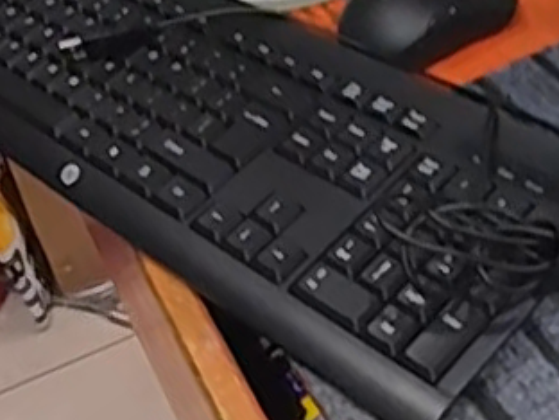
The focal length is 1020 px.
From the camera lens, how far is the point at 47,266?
1436mm

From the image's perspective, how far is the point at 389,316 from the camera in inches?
15.90

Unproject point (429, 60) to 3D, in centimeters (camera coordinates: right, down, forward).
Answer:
(7.8, -7.8, 52.8)

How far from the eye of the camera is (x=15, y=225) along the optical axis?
4.418ft

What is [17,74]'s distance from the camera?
55.8cm

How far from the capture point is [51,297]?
1.458 m

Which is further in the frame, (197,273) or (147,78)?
(147,78)

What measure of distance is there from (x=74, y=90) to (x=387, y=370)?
241mm

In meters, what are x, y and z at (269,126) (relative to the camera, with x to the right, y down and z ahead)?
(-0.005, -0.040, 0.487)

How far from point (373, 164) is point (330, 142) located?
1.00 inches

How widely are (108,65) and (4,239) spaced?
85.0cm

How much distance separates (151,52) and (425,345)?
0.231 meters

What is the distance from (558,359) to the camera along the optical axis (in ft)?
1.322

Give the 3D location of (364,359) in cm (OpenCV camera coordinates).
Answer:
(3.3, 5.7, 39.8)

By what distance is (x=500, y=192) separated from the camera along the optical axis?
0.434 m

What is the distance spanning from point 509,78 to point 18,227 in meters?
0.955

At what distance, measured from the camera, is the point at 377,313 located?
0.407 m

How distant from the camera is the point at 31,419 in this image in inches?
54.24

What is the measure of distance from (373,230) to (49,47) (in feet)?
0.762

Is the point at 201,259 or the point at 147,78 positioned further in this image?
the point at 147,78
